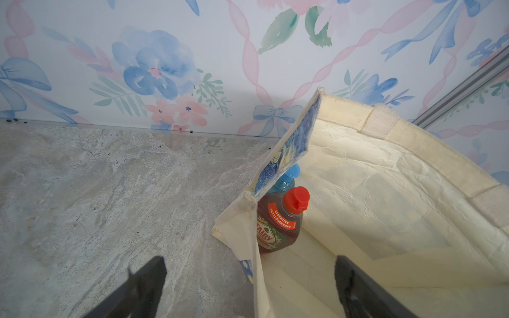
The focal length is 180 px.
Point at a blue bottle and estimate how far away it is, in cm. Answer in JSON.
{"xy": [285, 183], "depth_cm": 29.8}
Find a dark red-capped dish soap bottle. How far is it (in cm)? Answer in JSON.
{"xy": [281, 208], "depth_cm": 23.7}
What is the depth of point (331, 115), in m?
0.215
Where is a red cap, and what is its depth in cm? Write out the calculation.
Location: (295, 200)
Opposite edges: (286, 207), (308, 191)
Apparent size = sqrt((308 - 286)^2 + (207 - 191)^2) = 27 px
Real size ≈ 3.3 cm
Depth = focal length * real size / apparent size = 180 * 3.3 / 27 = 22.0 cm
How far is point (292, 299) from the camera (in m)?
0.325
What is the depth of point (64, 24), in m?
0.285
